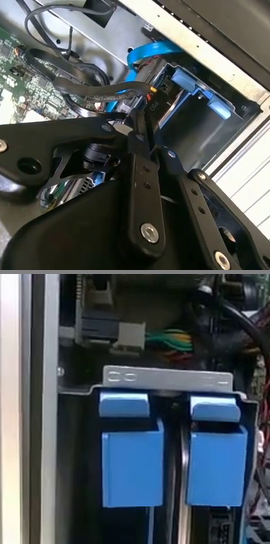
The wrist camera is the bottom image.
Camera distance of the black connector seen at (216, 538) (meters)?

0.173 m

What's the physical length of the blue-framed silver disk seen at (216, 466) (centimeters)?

3.8 cm

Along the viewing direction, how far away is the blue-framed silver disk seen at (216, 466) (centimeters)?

16.3 cm

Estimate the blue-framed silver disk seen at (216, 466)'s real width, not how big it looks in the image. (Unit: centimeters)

2.0 cm

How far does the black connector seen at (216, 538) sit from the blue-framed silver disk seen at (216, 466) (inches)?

1.2 in

